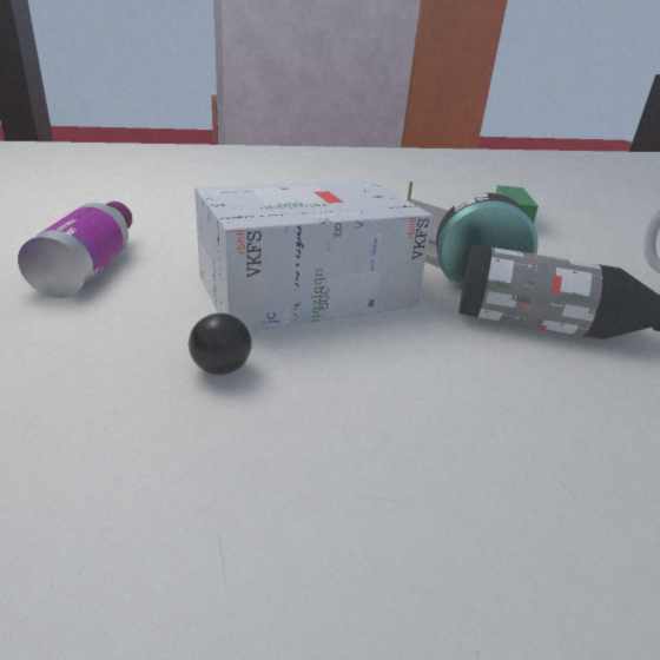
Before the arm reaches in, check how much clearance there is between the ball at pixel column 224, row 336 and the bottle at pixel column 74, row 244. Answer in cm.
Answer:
12.5
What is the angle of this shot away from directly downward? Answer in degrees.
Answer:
60
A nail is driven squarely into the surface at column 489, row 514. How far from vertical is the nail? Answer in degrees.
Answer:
0
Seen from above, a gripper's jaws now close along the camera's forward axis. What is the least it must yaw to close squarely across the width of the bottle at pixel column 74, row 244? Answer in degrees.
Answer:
88
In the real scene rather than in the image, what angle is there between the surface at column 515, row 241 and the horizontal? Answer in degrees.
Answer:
90
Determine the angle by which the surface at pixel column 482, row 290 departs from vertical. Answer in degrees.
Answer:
10
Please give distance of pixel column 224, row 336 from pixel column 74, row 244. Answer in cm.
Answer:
16.8
